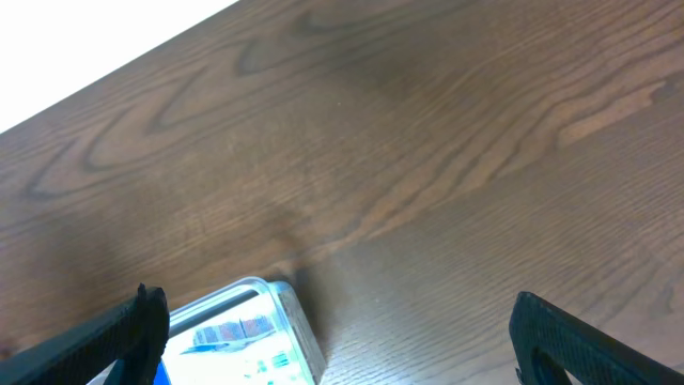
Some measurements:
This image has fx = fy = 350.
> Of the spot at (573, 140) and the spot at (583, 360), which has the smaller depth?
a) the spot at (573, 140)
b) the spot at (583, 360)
b) the spot at (583, 360)
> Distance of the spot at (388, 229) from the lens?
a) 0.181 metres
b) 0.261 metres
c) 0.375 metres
c) 0.375 metres
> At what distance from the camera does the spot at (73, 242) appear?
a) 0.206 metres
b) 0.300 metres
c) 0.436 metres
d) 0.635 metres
c) 0.436 metres
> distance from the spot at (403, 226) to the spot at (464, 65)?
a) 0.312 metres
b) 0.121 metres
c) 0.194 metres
c) 0.194 metres
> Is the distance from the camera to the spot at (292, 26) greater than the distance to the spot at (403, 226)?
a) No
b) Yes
b) Yes
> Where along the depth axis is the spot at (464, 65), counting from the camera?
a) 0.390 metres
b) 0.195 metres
a) 0.390 metres
